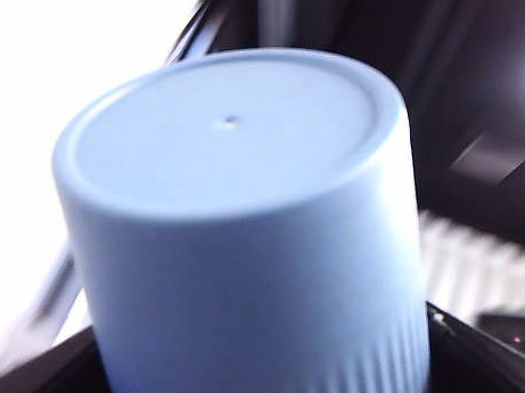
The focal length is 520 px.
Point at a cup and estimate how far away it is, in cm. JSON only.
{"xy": [237, 195], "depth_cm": 7.4}
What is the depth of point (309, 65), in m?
0.097
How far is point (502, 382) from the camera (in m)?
0.091
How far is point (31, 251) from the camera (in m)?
1.233
